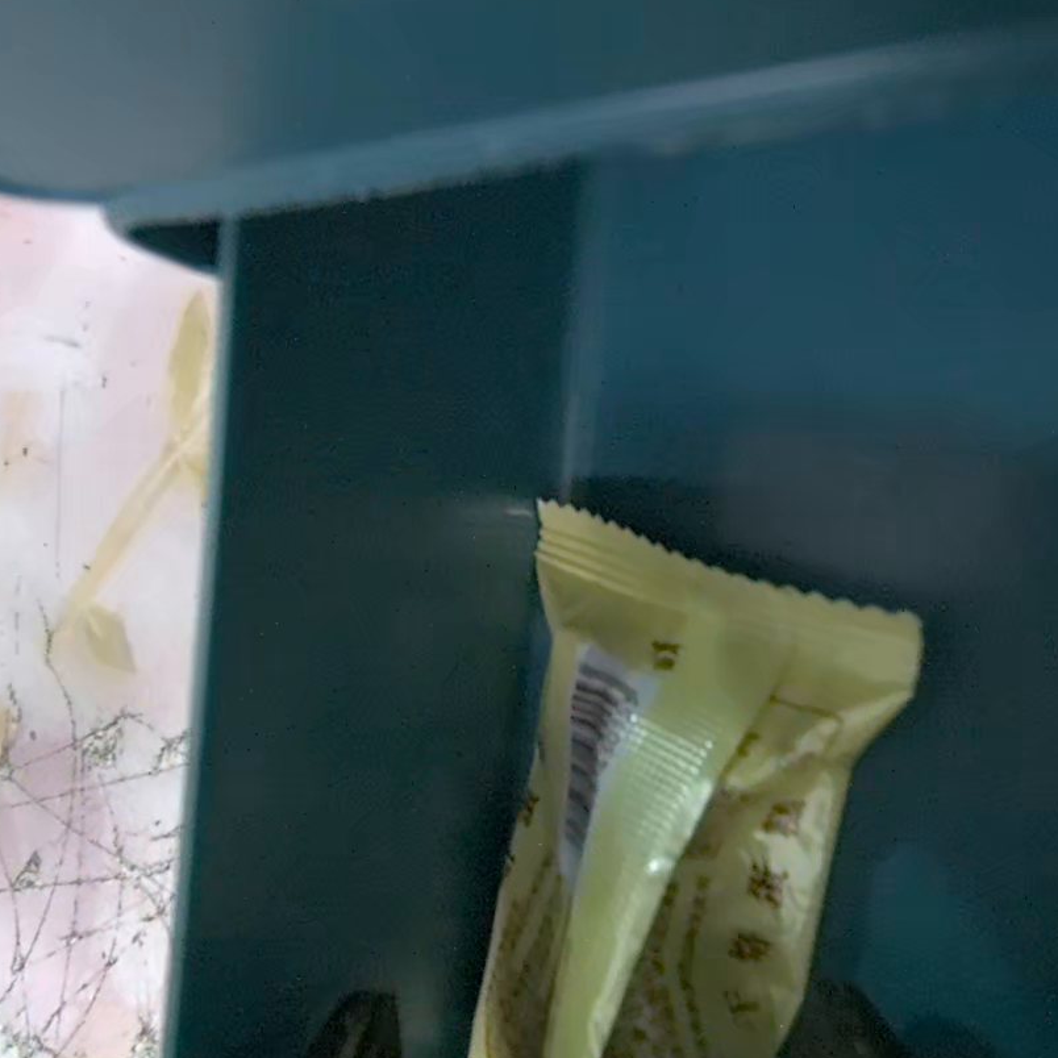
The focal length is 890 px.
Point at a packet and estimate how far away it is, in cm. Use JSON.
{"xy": [720, 694], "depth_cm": 9.6}
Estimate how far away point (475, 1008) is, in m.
0.120
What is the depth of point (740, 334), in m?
0.119
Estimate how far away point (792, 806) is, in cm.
9.8
